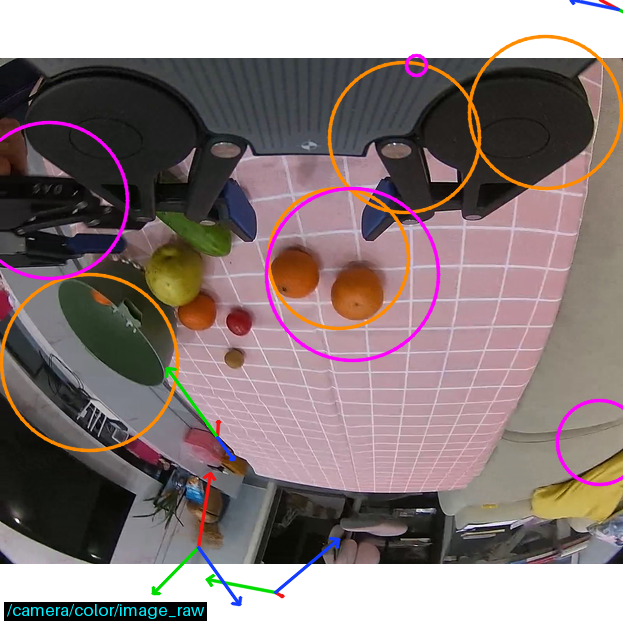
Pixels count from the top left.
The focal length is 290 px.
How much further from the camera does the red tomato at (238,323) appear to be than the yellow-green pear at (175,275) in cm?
Roughly 7.1 cm
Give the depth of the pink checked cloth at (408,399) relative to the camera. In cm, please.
Roughly 38.5 cm
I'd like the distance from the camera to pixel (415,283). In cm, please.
Roughly 26.0 cm
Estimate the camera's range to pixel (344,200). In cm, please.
Roughly 22.4 cm
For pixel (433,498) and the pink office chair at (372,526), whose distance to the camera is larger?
Pixel (433,498)
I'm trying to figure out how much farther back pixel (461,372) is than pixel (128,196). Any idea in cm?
Roughly 25.1 cm
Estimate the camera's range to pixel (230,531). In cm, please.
Roughly 216.0 cm
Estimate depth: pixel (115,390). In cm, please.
Roughly 137.8 cm
